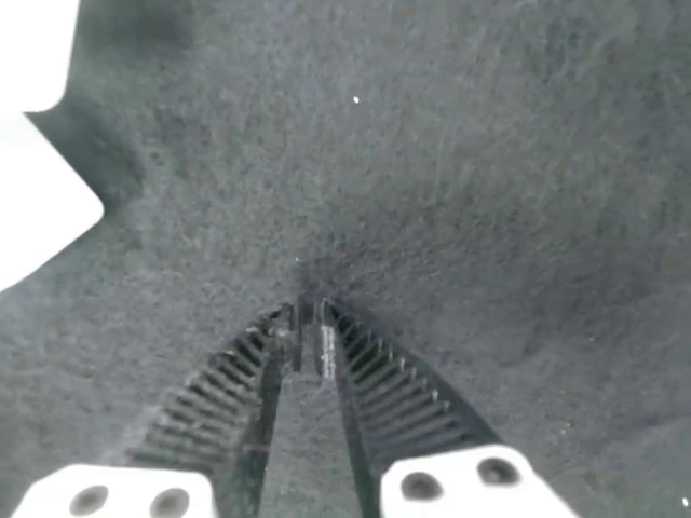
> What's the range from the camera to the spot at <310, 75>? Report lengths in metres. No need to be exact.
about 0.10 metres
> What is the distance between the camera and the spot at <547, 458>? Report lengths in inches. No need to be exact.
about 6 inches
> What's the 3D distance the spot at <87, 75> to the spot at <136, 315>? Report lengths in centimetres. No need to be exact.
about 6 centimetres
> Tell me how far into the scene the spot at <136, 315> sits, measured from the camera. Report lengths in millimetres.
about 126 millimetres
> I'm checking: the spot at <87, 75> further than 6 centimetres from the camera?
yes
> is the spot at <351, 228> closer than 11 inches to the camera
yes
